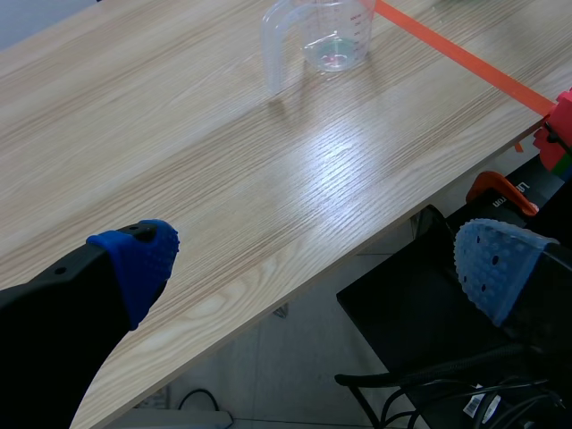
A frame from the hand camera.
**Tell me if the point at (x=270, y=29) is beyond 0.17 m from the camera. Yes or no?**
yes

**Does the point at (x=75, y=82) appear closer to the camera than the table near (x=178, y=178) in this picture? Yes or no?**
no

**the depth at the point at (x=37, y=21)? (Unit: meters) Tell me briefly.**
Estimated at 0.731 m.

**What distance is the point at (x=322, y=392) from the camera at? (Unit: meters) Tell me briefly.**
Roughly 0.891 m.

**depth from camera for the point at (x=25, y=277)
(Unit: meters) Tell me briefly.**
About 0.335 m from the camera.

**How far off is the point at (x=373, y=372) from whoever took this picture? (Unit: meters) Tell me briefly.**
About 0.892 m.

